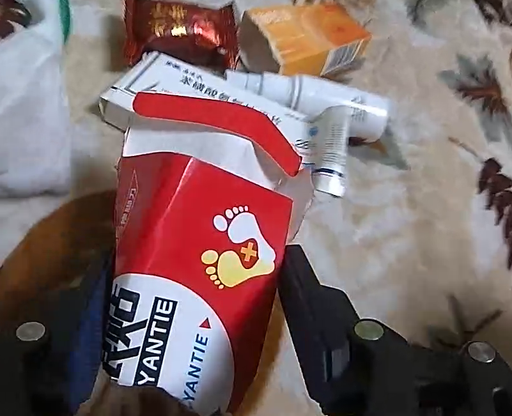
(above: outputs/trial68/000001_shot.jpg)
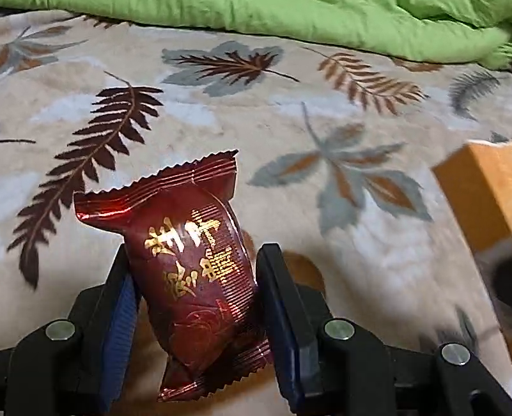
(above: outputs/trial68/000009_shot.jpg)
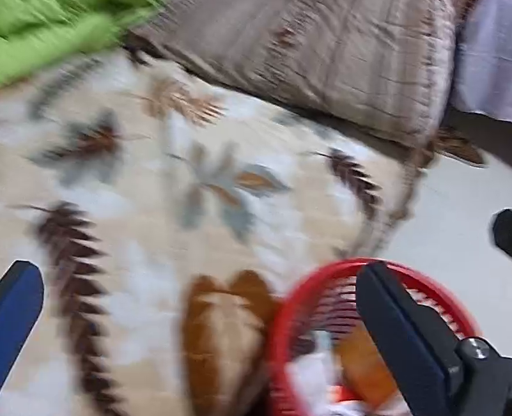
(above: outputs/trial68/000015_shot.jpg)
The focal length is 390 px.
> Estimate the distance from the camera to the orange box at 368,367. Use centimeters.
36.9
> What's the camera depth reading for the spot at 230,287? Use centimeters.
33.8
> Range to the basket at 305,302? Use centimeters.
34.8
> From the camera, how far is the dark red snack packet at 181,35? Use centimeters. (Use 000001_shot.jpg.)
20.0
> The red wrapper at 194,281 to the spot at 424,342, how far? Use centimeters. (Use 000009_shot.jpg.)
18.8
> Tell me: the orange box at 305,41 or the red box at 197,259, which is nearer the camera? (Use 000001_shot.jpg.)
red box
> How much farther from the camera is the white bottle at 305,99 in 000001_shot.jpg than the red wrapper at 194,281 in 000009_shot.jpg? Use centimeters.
11.1
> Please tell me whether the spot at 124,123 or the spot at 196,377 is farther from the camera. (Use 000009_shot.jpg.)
spot at 124,123
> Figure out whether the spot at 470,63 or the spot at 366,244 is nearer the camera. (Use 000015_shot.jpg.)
spot at 366,244
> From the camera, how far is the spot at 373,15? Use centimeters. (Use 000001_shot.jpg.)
31.5
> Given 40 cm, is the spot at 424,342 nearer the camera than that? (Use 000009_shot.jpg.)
Yep.
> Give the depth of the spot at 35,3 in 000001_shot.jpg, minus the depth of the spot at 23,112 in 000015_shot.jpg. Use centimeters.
-33.4
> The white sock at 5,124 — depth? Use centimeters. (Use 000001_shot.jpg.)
11.4
